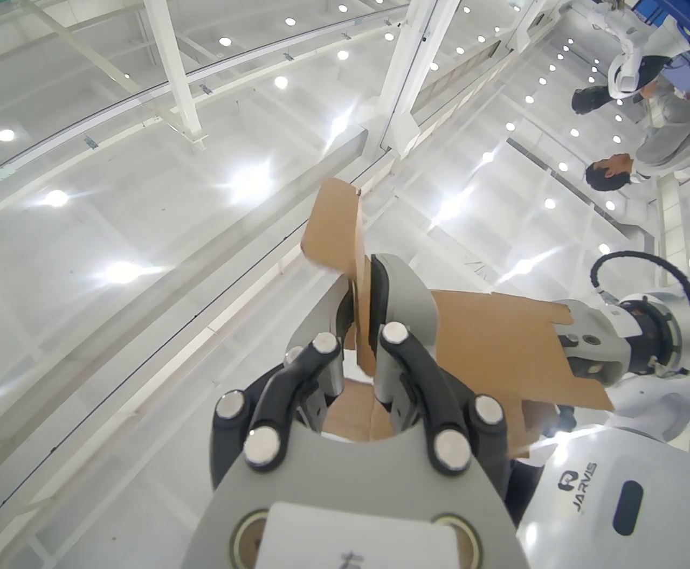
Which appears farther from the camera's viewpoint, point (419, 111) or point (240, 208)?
point (419, 111)

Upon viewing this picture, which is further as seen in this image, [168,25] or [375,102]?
[375,102]

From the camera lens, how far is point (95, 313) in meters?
3.191

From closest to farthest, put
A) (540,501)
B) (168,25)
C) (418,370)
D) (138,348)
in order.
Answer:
(418,370), (540,501), (168,25), (138,348)

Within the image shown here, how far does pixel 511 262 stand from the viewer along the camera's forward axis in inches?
172.67

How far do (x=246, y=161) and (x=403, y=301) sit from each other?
5040 mm

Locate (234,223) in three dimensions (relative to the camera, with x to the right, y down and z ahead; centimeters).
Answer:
(-206.5, -76.0, 416.3)

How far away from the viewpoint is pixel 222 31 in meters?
4.094

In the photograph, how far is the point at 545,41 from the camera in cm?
591.2

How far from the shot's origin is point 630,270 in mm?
4264

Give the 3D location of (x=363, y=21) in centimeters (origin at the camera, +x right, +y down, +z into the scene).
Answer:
(3.6, -526.3, 527.7)

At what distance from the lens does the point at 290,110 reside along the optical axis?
15.686ft

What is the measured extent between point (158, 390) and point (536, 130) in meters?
8.085

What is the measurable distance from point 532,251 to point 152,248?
607.0 centimetres

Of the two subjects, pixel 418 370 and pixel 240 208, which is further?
pixel 240 208

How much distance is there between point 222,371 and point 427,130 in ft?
18.144

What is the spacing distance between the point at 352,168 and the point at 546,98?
183.22 inches

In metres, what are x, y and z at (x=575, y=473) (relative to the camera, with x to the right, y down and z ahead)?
(0.313, 0.302, 0.356)

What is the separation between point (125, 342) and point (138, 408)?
0.933 metres

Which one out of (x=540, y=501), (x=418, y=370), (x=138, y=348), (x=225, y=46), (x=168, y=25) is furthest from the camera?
(x=225, y=46)

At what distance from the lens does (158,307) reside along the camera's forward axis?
3597 mm

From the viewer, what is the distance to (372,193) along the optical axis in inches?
193.43

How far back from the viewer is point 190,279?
151.81 inches
